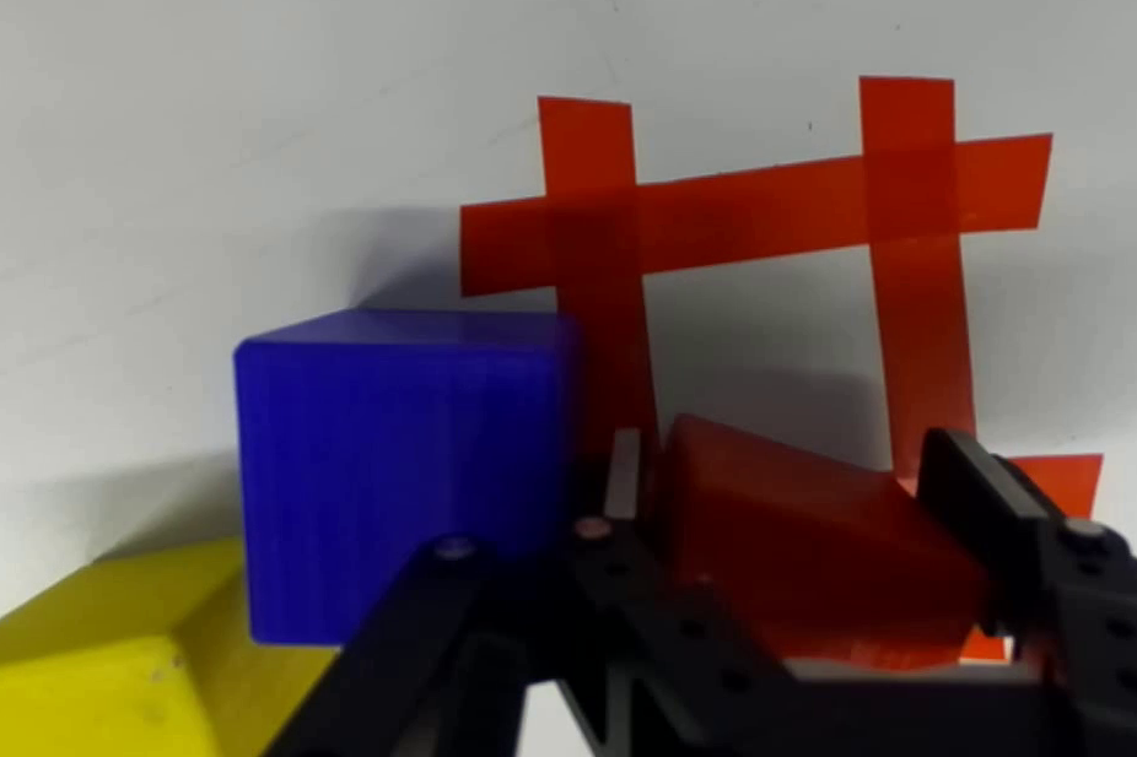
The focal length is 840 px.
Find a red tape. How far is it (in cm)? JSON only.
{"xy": [756, 216], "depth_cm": 17.0}
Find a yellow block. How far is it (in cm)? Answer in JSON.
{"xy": [58, 717], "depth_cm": 13.7}
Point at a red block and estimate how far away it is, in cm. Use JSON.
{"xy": [819, 569], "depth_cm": 13.4}
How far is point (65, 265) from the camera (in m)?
0.174
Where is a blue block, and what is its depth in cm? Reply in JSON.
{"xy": [402, 460], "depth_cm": 12.9}
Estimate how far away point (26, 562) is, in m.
0.186
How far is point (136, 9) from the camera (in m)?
0.164
